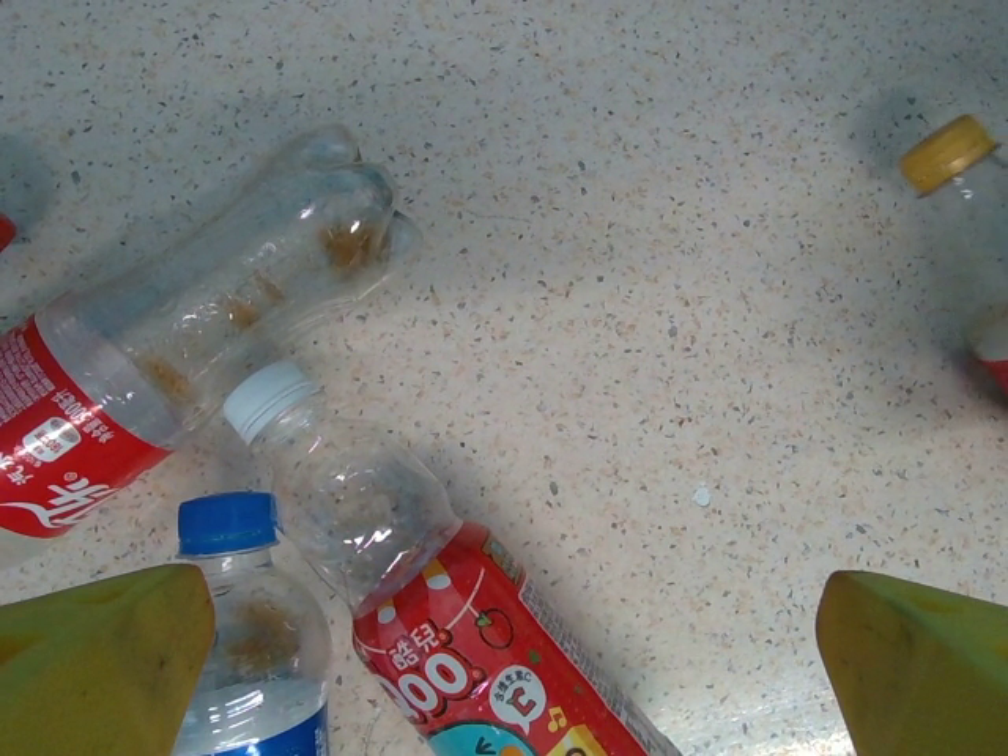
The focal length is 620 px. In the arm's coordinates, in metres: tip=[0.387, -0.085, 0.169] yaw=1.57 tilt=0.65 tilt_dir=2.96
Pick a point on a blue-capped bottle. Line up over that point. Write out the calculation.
Blue-capped bottle: pixel (260, 696)
Where the gripper would land: (468, 536)
Error right in the image: about -0.062 m
Error up in the image: about -0.046 m
Image right, in the arm's axes = (cos(yaw), sin(yaw)) = (cos(1.57), sin(1.57)) = (0.001, 1.000)
Image up, in the arm's axes = (-sin(yaw), cos(yaw)) = (-1.000, 0.001)
Move = error right * image right + error up * image up = -0.062 * (0.001, 1.000) + (-0.046) * (-1.000, 0.001) = (0.046, -0.062) m
New position = tip + move = (0.387, -0.085) + (0.046, -0.062) = (0.433, -0.147) m
Distance to move = sqrt(0.046^2 + (-0.062)^2) = 0.077 m
Lined up to begin with (within 0.02 m)? 0.077 >= 0.02, so no
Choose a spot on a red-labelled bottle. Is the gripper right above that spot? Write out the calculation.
Red-labelled bottle: pixel (457, 633)
Where the gripper would land: (468, 536)
Error right in the image: about -0.004 m
Error up in the image: about -0.027 m
Image right, in the arm's axes = (cos(yaw), sin(yaw)) = (cos(1.57), sin(1.57)) = (0.001, 1.000)
Image up, in the arm's axes = (-sin(yaw), cos(yaw)) = (-1.000, 0.001)
Move = error right * image right + error up * image up = -0.004 * (0.001, 1.000) + (-0.027) * (-1.000, 0.001) = (0.027, -0.004) m
New position = tip + move = (0.387, -0.085) + (0.027, -0.004) = (0.414, -0.089) m
Distance to move = sqrt(0.027^2 + (-0.004)^2) = 0.027 m
Lined up (within 0.02 m)? 0.027 >= 0.02, so no
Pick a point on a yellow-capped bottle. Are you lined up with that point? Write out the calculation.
Yellow-capped bottle: pixel (956, 169)
Where the gripper would land: (468, 536)
Error right in the image: about 0.211 m
Error up in the image: about 0.152 m
Image right, in the arm's axes = (cos(yaw), sin(yaw)) = (cos(1.57), sin(1.57)) = (0.001, 1.000)
Image up, in the arm's axes = (-sin(yaw), cos(yaw)) = (-1.000, 0.001)
Move = error right * image right + error up * image up = 0.211 * (0.001, 1.000) + 0.152 * (-1.000, 0.001) = (-0.152, 0.211) m
New position = tip + move = (0.387, -0.085) + (-0.152, 0.211) = (0.235, 0.126) m
Distance to move = sqrt((-0.152)^2 + 0.211^2) = 0.260 m
Lined up (within 0.02 m)? 0.260 >= 0.02, so no
